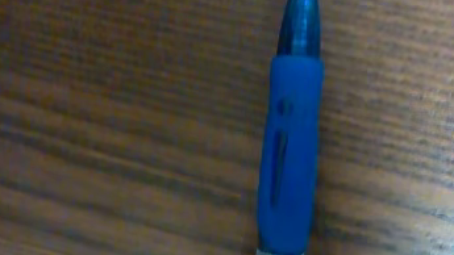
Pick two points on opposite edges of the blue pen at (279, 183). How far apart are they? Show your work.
Actual size: about 1.1 cm
Edge pixels: (259, 181), (313, 187)
Apparent size = sqrt((313 - 259)^2 + (187 - 181)^2) = 54 px
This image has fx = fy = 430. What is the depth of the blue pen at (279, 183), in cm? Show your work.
Depth = focal length * actual size / apparent size = 430 * 1.1 / 54 = 8.8 cm
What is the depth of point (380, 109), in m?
0.094
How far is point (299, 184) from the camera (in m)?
0.088
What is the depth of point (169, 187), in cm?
10.2
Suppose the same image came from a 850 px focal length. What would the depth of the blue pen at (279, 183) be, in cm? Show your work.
Depth = focal length * actual size / apparent size = 850 * 1.1 / 54 = 17.3 cm
